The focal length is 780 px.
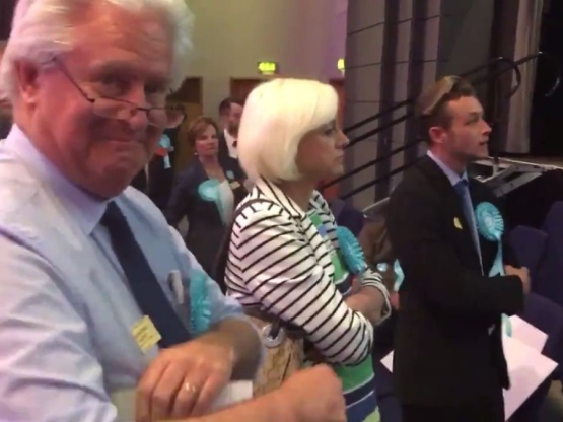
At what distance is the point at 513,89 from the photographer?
6.11 metres

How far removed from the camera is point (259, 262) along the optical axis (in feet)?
5.41

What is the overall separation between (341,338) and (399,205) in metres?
0.66

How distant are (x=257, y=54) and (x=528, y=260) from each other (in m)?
7.97

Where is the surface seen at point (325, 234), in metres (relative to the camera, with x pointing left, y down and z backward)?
(-0.10, 0.06, -1.87)

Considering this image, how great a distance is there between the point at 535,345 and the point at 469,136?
76 cm

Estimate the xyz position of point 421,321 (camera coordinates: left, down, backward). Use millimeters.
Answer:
(-400, 315, -2247)

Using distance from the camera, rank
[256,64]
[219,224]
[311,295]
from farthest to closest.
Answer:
[256,64]
[219,224]
[311,295]

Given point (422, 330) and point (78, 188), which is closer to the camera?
point (78, 188)

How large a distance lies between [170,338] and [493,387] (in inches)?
59.5

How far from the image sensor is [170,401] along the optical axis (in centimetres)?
79

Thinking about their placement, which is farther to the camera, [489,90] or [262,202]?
[489,90]

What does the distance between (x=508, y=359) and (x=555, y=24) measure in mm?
7011

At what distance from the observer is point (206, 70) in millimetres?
11340

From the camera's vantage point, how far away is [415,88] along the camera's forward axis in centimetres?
742

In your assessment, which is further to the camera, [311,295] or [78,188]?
[311,295]

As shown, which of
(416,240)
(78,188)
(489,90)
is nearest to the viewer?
(78,188)

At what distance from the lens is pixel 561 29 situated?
8691 mm

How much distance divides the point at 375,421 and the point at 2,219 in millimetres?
1261

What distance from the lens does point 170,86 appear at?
1018 millimetres

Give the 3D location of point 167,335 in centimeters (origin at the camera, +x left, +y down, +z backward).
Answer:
(14, 15, -96)

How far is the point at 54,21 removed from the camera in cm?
88

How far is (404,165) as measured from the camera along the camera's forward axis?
6821 millimetres
